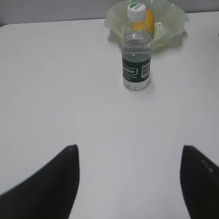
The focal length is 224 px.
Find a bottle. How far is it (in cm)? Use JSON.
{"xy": [136, 55], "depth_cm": 41.7}
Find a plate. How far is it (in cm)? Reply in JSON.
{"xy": [171, 21], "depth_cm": 62.7}
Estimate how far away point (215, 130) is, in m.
0.408
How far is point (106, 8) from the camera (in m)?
0.677
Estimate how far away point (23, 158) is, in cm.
37.7
